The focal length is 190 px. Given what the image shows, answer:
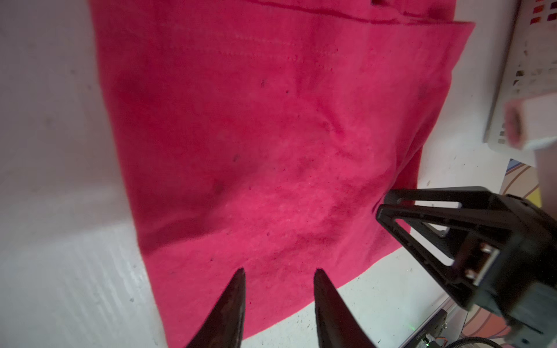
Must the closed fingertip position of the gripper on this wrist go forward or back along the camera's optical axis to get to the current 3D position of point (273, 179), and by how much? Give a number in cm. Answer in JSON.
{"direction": "forward", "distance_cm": 2.7}

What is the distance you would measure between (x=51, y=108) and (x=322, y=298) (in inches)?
5.07

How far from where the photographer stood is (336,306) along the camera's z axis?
7.0 centimetres

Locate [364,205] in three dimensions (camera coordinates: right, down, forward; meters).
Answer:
(0.070, 0.027, 0.162)

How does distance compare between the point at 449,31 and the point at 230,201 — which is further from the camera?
the point at 449,31

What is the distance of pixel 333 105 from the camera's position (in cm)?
11.7

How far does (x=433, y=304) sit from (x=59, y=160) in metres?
0.58

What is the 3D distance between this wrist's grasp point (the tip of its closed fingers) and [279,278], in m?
0.06

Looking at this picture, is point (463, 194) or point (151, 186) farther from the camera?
point (463, 194)

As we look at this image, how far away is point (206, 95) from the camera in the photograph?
0.09 meters

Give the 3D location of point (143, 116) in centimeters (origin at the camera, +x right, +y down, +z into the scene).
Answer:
(-6.2, -2.3, 8.9)

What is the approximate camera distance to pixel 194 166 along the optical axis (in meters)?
0.10

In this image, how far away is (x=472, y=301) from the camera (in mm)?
135

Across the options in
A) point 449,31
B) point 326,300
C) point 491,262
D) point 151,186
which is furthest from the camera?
point 449,31

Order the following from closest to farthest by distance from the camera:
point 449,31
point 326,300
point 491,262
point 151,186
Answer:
1. point 326,300
2. point 151,186
3. point 491,262
4. point 449,31

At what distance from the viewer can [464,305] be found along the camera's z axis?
13.8 centimetres

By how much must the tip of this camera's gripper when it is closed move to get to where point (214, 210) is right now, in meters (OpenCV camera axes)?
(-0.037, -0.029, 0.021)

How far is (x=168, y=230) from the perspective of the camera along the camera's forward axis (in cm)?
10.8

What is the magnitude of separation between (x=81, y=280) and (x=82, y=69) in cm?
9.4

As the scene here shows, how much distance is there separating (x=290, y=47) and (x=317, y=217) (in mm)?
106

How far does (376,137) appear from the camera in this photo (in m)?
0.15

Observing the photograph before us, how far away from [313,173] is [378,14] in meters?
0.10

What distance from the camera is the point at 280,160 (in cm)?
11.8

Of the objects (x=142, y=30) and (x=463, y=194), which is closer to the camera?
(x=142, y=30)

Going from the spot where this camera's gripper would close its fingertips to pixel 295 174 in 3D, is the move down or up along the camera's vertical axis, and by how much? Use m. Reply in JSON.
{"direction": "up", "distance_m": 0.049}

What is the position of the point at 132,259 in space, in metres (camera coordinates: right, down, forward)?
(-0.081, 0.046, 0.107)

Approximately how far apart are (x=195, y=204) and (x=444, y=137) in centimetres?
28.6
